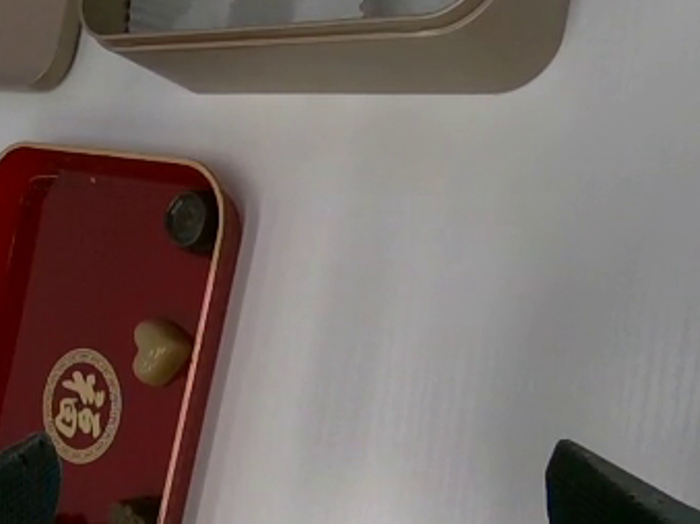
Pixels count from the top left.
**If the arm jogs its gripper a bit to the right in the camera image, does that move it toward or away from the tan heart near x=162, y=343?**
away from

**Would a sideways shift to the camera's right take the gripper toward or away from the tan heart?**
away from

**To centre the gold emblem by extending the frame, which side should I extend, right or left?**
left

